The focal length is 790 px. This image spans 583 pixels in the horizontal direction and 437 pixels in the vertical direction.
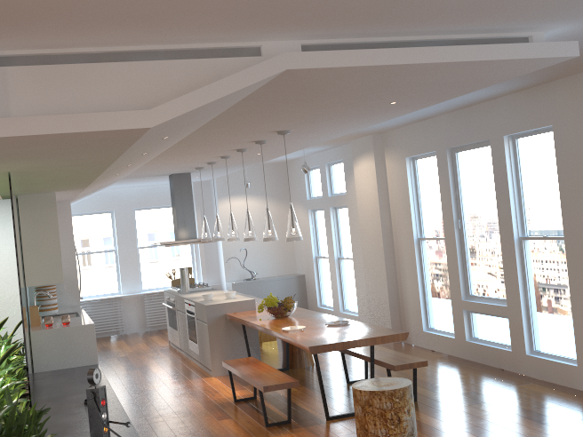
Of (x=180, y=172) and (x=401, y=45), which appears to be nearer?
(x=401, y=45)

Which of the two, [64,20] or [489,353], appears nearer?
[64,20]

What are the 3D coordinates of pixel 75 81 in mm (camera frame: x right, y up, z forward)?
(-1077, 687, 3877)

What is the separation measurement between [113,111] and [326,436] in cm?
346

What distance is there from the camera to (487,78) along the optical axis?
17.0 ft

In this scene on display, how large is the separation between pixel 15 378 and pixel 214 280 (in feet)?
24.1

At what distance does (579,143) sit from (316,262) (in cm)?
684

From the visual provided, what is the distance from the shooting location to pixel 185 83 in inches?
160

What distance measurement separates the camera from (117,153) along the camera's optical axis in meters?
4.94

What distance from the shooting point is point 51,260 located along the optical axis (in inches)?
327

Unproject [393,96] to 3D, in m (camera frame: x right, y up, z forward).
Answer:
(0.71, 0.85, 5.55)

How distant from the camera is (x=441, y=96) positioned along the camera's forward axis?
5816 millimetres

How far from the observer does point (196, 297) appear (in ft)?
33.0

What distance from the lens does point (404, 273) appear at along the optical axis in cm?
1003

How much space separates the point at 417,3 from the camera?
12.3ft

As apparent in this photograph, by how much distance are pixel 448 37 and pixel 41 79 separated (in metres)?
2.28

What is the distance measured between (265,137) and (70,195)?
3.21 m

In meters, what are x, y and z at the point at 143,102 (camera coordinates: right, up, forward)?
(-0.76, 0.59, 3.98)

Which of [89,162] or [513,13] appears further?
[89,162]

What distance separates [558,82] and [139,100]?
14.1ft

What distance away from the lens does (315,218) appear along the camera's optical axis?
1317 centimetres

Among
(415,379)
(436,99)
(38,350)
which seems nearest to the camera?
(436,99)

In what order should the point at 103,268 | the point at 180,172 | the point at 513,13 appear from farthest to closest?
the point at 103,268
the point at 180,172
the point at 513,13
